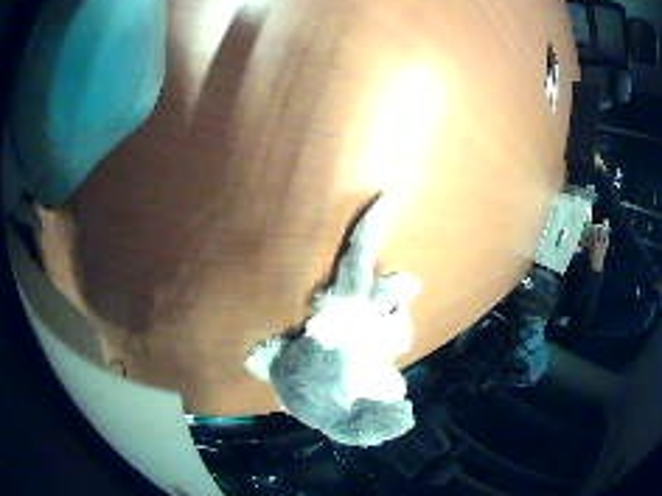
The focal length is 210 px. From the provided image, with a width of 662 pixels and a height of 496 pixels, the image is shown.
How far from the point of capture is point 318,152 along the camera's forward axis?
122mm

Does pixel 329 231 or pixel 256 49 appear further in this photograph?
pixel 329 231

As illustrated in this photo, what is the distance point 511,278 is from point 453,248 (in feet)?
1.882

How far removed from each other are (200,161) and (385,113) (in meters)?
0.123

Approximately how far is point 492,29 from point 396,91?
18.7cm

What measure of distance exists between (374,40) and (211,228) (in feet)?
0.521

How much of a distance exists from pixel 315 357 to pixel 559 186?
1.245 metres

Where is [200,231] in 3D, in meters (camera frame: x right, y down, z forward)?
(-0.078, -0.005, 0.120)

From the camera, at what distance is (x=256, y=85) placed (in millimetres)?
88

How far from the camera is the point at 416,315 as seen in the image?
0.293 meters

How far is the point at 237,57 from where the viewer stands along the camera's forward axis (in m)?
0.075

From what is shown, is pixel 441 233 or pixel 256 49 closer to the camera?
pixel 256 49

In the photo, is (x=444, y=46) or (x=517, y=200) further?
(x=517, y=200)

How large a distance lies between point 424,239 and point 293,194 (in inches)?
5.95

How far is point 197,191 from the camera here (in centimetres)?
10.7

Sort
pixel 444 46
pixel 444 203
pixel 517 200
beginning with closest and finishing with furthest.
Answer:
1. pixel 444 46
2. pixel 444 203
3. pixel 517 200

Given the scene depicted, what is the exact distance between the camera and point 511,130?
20.0 cm

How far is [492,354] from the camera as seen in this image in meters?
1.505

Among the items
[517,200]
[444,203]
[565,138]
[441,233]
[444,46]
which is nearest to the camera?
[444,46]

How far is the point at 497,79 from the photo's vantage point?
142 millimetres

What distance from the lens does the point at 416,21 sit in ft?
0.275

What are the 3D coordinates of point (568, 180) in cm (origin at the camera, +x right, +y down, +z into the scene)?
(149.7, -28.8, 74.3)

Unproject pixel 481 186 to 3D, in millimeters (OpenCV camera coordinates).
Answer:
(196, -70, 221)
